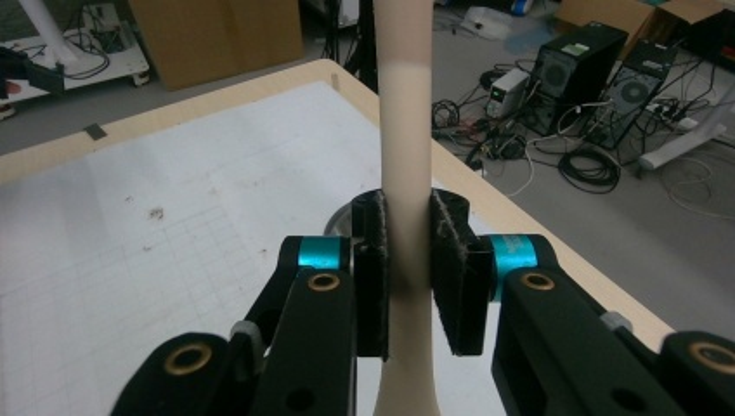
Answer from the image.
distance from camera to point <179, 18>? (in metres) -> about 1.697 metres
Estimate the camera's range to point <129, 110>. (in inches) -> about 69.8 inches
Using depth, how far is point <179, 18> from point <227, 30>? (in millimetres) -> about 214 millimetres
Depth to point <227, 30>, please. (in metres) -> about 1.818 metres
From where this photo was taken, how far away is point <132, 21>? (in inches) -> about 81.3 inches
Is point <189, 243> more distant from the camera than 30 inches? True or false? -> false
